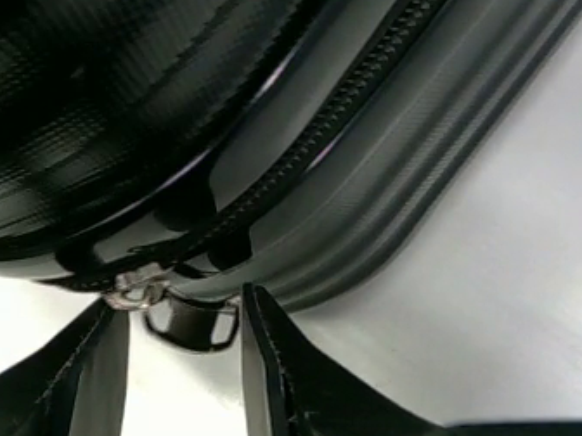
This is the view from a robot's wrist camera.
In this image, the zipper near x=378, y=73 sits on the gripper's right.
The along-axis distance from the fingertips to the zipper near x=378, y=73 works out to 2.3cm.
